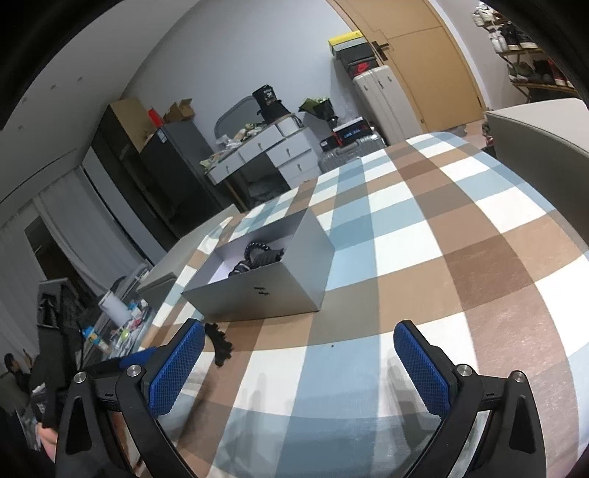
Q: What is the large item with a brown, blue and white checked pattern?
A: A tablecloth
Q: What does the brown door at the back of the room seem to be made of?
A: Wood
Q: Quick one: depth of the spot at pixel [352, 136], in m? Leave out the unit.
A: 1.30
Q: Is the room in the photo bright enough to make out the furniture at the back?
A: Yes, the room is lit well enough to make out the furniture at the back.
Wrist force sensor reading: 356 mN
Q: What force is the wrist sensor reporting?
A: The wrist sensor is reporting a force of 356 mN.
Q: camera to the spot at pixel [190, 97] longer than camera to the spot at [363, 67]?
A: Yes.
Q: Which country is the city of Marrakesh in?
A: Marrakesh is in Morocco.
